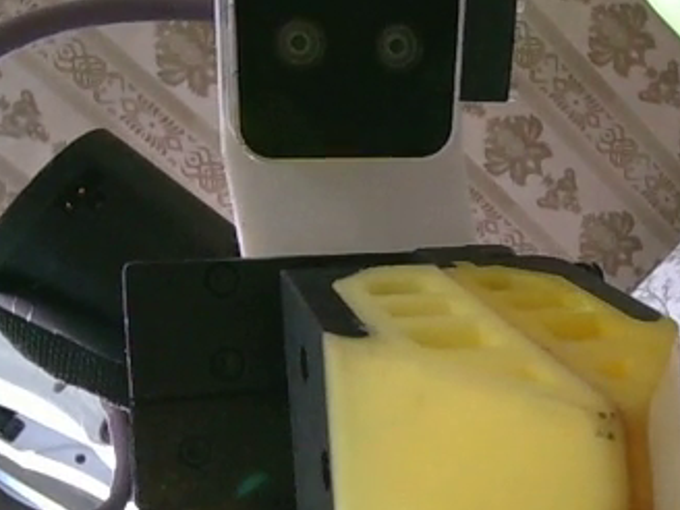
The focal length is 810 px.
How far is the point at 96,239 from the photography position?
219 millimetres

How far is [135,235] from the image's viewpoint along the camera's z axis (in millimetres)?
221

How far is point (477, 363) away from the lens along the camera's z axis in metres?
0.09

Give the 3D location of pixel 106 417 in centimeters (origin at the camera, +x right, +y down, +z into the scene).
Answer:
(-9.1, 6.5, 33.2)

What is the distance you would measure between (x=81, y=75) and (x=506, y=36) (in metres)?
0.66

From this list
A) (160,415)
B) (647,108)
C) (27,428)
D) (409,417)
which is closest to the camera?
(409,417)

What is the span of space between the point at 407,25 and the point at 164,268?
61 millimetres

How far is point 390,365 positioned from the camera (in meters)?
0.09

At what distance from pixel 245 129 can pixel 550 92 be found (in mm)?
661

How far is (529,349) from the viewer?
0.310 ft

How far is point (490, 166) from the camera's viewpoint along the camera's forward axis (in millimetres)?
778

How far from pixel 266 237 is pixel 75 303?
0.263 ft

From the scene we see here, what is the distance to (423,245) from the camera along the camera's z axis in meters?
0.17

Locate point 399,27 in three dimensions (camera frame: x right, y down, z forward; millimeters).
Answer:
(11, -41, 151)

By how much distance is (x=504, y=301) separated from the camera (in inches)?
4.58

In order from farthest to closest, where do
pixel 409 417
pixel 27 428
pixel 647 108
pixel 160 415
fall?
1. pixel 647 108
2. pixel 27 428
3. pixel 160 415
4. pixel 409 417

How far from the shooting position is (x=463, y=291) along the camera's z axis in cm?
11.9

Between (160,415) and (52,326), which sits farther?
(52,326)

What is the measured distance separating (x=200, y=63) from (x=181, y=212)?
0.56 metres

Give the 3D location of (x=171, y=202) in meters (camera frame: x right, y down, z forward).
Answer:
(-0.045, -0.014, 0.232)

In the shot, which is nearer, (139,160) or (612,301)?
(612,301)

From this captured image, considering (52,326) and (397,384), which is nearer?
(397,384)

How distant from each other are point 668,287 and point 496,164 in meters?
0.20
